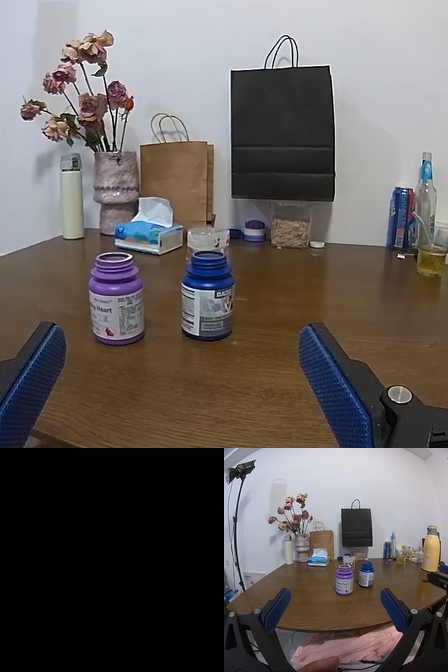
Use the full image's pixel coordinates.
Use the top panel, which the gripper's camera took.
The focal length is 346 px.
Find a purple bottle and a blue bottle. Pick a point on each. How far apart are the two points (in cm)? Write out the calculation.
Purple bottle: at (116, 307), depth ≈ 36.8 cm
Blue bottle: at (208, 296), depth ≈ 38.1 cm
Offset in the image plane ≈ 10.1 cm
Depth offset = 38.1 - 36.8 = 1.3 cm
Total distance = sqrt(offset in the image plane^2 + depth offset^2) = sqrt(10.1^2 + 1.3^2) = 10.2 cm
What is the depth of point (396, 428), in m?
0.060
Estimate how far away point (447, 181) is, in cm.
74.6
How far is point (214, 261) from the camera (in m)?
0.392
